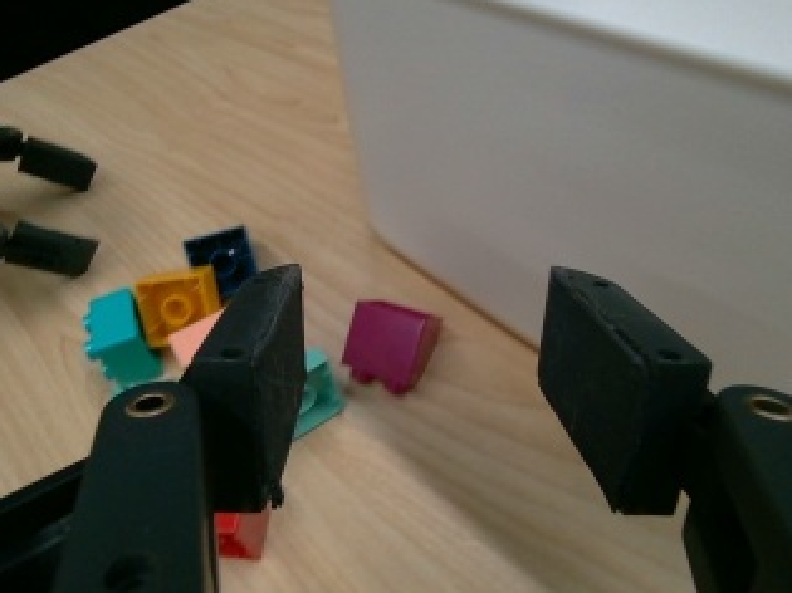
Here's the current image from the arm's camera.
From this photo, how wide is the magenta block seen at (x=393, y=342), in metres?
Around 0.035 metres, I'd say.
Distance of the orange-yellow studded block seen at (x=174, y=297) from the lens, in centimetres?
It's 24.8 centimetres away.
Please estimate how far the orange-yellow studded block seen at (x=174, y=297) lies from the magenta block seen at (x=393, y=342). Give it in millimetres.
I get 103 millimetres.
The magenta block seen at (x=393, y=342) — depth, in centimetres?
That's 22.5 centimetres.
